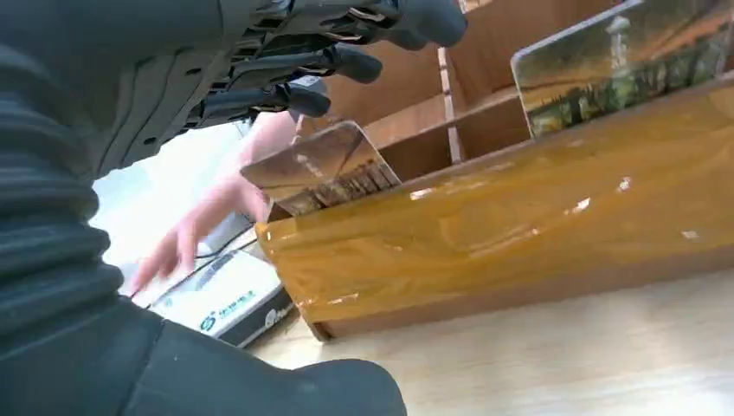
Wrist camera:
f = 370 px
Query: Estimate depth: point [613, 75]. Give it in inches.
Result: Around 4.3 in.
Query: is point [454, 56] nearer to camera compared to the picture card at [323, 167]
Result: No.
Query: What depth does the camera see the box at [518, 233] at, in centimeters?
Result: Around 14.1 cm.
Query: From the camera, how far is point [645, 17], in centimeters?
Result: Around 9.4 cm.
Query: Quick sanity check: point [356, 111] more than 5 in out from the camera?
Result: Yes.
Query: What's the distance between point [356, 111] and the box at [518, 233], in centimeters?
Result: Around 17.1 cm.
